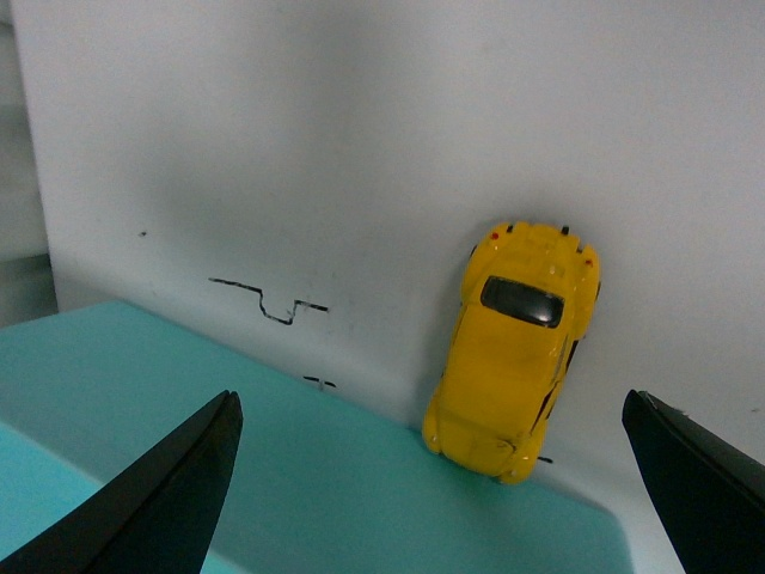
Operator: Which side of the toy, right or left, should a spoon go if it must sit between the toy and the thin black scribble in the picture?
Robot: left
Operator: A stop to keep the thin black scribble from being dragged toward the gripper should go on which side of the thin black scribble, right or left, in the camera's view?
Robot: right
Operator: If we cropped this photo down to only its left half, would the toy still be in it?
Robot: no
